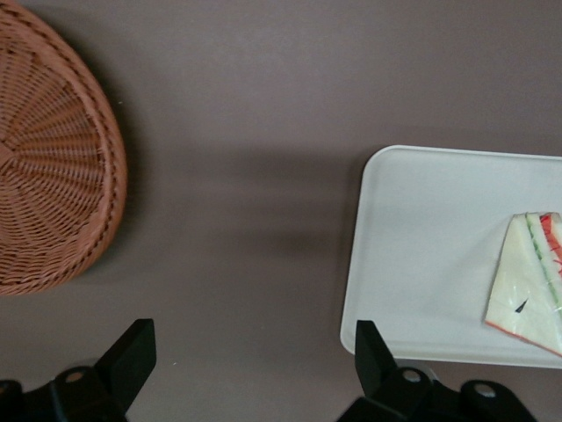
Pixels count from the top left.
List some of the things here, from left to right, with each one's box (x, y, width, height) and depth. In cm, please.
brown wicker basket: [0, 0, 126, 295], 36.1 cm
white tray: [341, 146, 221, 222], 38.5 cm
wrapped sandwich: [485, 213, 77, 143], 39.6 cm

